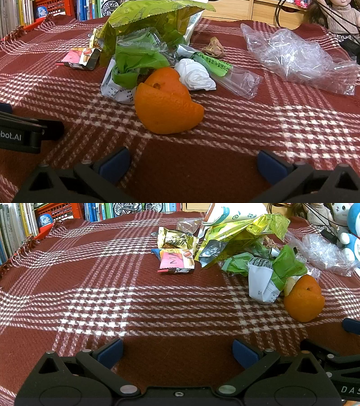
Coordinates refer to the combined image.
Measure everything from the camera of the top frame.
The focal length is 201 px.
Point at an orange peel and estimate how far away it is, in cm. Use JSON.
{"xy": [166, 104], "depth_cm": 15.9}
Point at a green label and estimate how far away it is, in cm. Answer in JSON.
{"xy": [216, 65], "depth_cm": 23.7}
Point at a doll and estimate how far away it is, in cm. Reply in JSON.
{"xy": [339, 6], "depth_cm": 38.9}
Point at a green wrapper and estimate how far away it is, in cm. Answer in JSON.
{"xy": [138, 60], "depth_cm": 17.6}
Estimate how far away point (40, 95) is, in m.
0.212
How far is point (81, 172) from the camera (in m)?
0.074
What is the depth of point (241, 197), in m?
0.125
